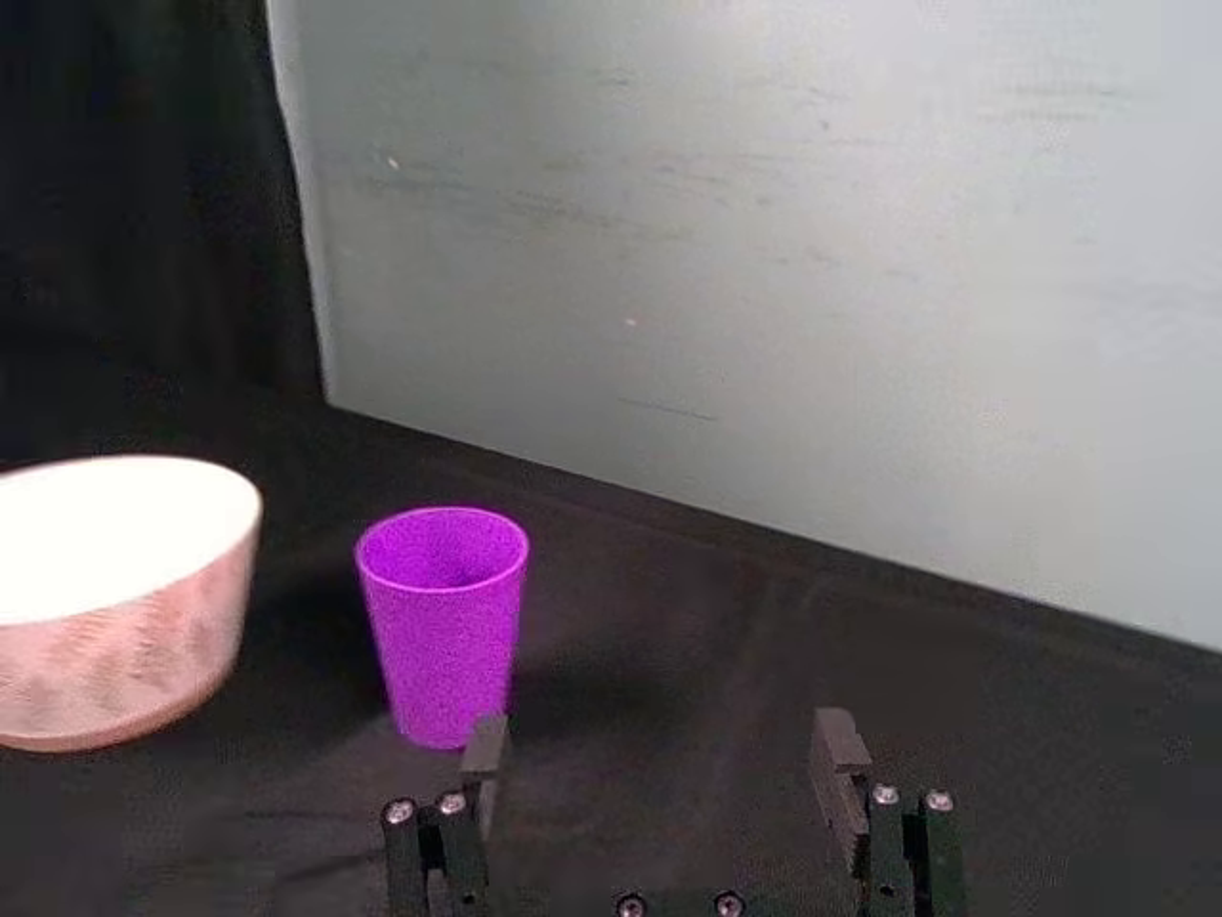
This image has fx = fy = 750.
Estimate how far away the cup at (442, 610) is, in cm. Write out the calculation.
Physical size ≈ 9.7 cm
Opposite edges: (442, 509), (442, 747)
Apparent size = 747 − 509 = 238 px
Distance = focal length × physical size ÷ apparent size = 750 × 9.7 ÷ 238 = 30.6 cm
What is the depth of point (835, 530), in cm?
79.3
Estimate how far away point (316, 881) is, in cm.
25.5
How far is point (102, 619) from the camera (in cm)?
25.3
